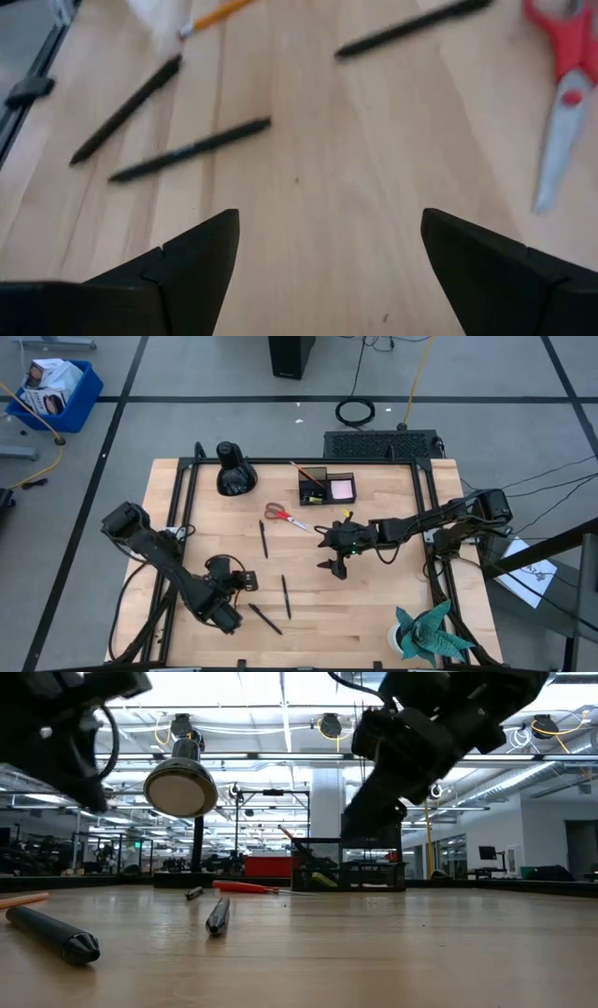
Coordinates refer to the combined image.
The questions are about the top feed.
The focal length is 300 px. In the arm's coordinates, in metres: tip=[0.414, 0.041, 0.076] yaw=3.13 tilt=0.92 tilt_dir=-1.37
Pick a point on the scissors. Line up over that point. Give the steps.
Scissors: at (561, 93)
Going straight down, the gripper lands at: (354, 270)
Error right in the image ≈ 0.142 m
Error up in the image ≈ 0.103 m
Image right, in the arm's axes = (cos(yaw), sin(yaw)) = (cos(3.13), sin(3.13)) = (-1.000, 0.012)
Image up, in the arm's axes = (-sin(yaw), cos(yaw)) = (-0.012, -1.000)
Move = error right × image right + error up × image up = 0.142 × (-1.000, 0.012) + 0.103 × (-0.012, -1.000) = (-0.143, -0.101) m
Target = tip + move = (0.414, 0.041) + (-0.143, -0.101) = (0.271, -0.060) m
Distance to move = √((-0.143)² + (-0.101)²) = 0.175 m
Lined up already (within 0.02 m)? 0.175 ≥ 0.02, so no
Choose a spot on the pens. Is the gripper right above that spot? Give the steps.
Pens: at (192, 148)
Going straight down, the gripper lands at: (354, 270)
Error right in the image ≈ -0.118 m
Error up in the image ≈ 0.098 m
Image right, in the arm's axes = (cos(yaw), sin(yaw)) = (cos(3.13), sin(3.13)) = (-1.000, 0.012)
Image up, in the arm's axes = (-sin(yaw), cos(yaw)) = (-0.012, -1.000)
Move = error right × image right + error up × image up = -0.118 × (-1.000, 0.012) + 0.098 × (-0.012, -1.000) = (0.117, -0.099) m
Target = tip + move = (0.414, 0.041) + (0.117, -0.099) = (0.531, -0.058) m
Distance to move = √(0.117² + (-0.099)²) = 0.153 m
Lined up (within 0.02 m)? 0.153 ≥ 0.02, so no
